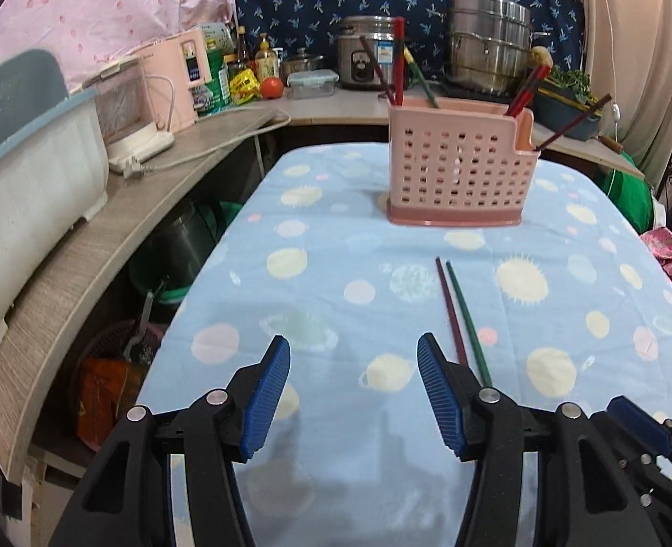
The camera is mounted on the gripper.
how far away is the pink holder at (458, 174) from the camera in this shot 0.292 m.
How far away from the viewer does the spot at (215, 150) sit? 0.417 m.
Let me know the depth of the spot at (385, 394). 0.206 m.
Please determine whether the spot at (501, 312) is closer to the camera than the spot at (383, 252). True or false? True.
